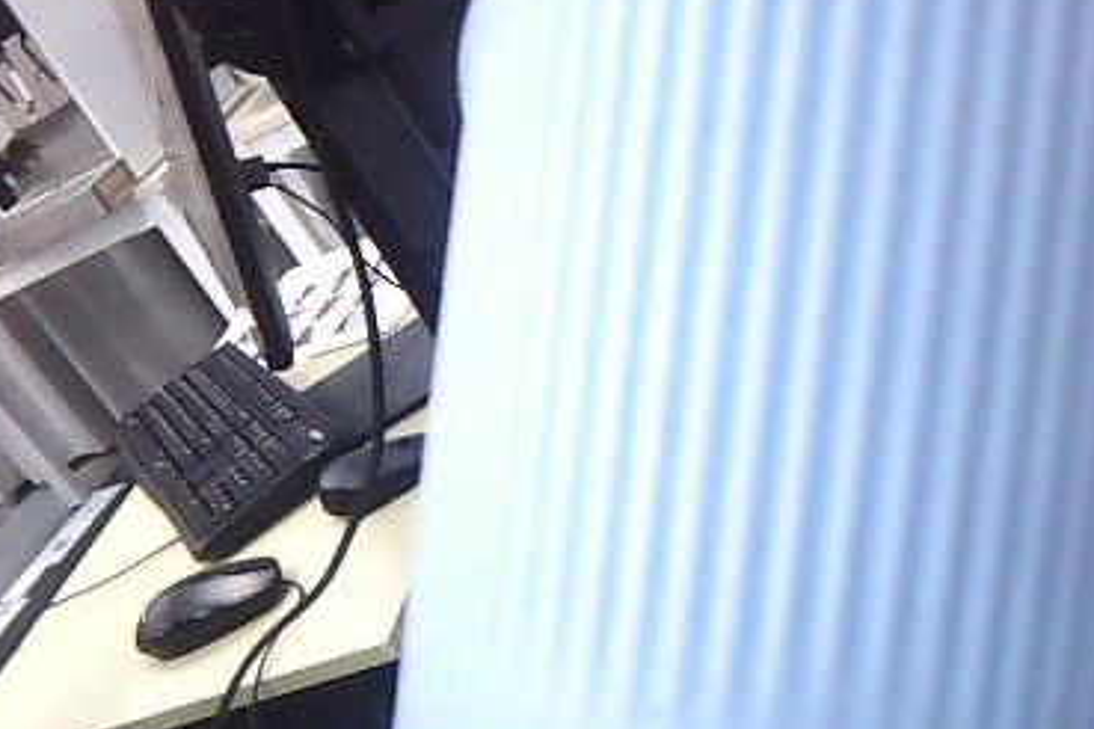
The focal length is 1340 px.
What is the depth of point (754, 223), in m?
0.09
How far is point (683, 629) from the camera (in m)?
0.09
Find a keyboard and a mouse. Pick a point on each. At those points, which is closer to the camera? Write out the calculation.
Keyboard: pixel (238, 445), depth ≈ 107.9 cm
Mouse: pixel (214, 606), depth ≈ 88.6 cm
Depths: 88.6 < 107.9
Closer to the camera: mouse
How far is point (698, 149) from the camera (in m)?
0.09
